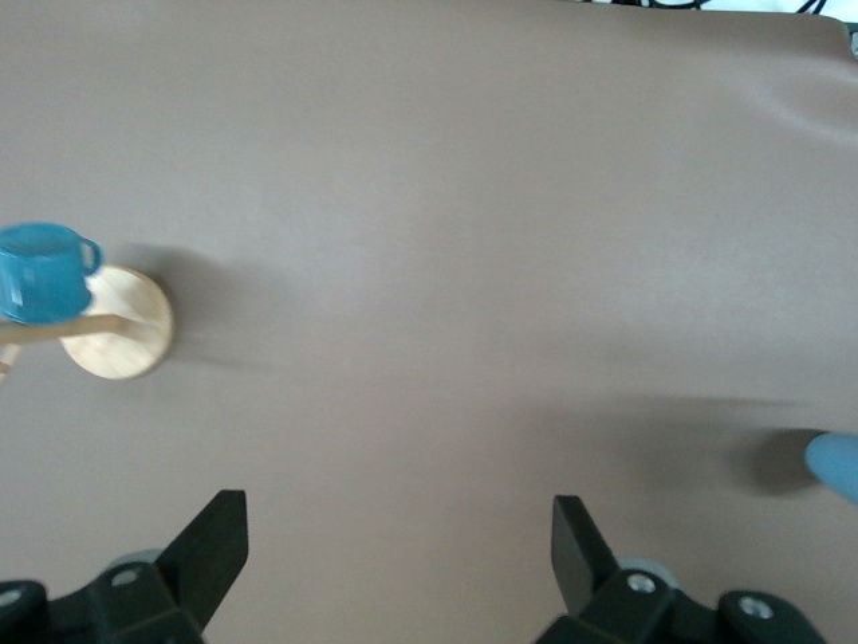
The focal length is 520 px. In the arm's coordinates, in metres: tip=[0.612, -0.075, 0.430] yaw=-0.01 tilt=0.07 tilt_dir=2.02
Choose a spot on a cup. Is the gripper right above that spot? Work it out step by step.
Cup: at (48, 262)
Where the gripper would land: (436, 371)
Error right in the image: about -0.328 m
Error up in the image: about 0.118 m
Image right, in the arm's axes = (cos(yaw), sin(yaw)) = (cos(-0.01), sin(-0.01)) = (1.000, -0.010)
Image up, in the arm's axes = (-sin(yaw), cos(yaw)) = (0.010, 1.000)
Move = error right * image right + error up * image up = -0.328 * (1.000, -0.010) + 0.118 * (0.010, 1.000) = (-0.327, 0.121) m
Goal = tip + move = (0.612, -0.075) + (-0.327, 0.121) = (0.285, 0.046) m
Length of the move = sqrt((-0.327)^2 + 0.121^2) = 0.349 m
Lined up (within 0.02 m)? 0.349 >= 0.02, so no
